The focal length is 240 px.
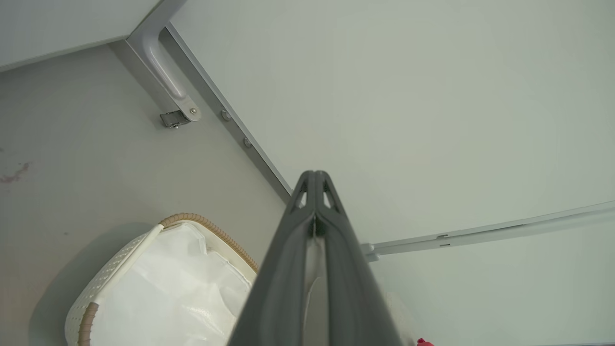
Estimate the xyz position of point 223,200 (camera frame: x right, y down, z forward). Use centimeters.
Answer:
(-23.2, 9.4, 63.3)

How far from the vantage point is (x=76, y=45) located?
33.5 centimetres

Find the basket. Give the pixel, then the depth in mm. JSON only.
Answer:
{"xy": [120, 268], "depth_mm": 268}

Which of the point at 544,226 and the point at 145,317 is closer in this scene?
the point at 145,317

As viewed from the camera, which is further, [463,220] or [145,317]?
[463,220]

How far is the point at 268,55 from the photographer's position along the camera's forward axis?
1.793 feet

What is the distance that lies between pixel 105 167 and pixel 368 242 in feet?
2.63

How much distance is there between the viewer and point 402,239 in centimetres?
82.7

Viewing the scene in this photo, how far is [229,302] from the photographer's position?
1.584 feet

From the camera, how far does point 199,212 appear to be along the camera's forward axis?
55.9 centimetres

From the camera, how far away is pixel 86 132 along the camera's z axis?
1.341ft

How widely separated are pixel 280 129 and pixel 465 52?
0.46m

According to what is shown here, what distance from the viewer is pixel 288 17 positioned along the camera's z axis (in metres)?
0.49

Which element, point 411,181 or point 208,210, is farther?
point 411,181

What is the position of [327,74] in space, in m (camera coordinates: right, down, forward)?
(0.045, -0.214, 0.545)

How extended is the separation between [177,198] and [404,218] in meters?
0.67

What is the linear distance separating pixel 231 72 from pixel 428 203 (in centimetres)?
67.5

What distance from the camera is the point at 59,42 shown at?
298 mm
